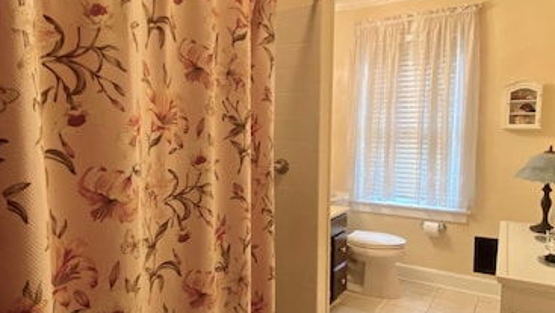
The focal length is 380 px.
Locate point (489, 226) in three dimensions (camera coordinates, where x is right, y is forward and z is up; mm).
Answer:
(1681, 3026, -554)

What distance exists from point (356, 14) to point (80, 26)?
123 inches

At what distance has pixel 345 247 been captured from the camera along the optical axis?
9.31ft

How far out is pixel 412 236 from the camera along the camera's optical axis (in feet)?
10.8

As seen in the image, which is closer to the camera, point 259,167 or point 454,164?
point 259,167

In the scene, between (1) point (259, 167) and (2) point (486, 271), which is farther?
(2) point (486, 271)

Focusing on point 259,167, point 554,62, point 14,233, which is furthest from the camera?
point 554,62

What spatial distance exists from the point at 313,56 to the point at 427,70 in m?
1.87

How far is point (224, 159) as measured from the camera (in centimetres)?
108

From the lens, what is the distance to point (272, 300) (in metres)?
1.26

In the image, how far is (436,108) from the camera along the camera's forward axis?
10.2 ft

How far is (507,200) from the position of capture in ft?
9.66

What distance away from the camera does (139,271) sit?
78 centimetres

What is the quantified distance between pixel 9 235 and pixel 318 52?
1.31 metres

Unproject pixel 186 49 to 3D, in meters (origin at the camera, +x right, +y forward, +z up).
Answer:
(-0.23, 0.98, 0.27)

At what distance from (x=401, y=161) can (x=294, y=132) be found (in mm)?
1902

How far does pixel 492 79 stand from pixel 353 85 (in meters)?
1.09

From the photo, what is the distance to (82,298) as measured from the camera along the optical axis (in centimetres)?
74

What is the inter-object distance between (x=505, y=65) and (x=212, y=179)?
110 inches

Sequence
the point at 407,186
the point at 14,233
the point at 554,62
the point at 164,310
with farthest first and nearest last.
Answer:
the point at 407,186 > the point at 554,62 > the point at 164,310 > the point at 14,233

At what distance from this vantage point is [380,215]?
340 centimetres

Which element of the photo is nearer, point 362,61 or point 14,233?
point 14,233

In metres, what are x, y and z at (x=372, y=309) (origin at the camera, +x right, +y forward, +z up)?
(0.71, 2.82, -1.14)
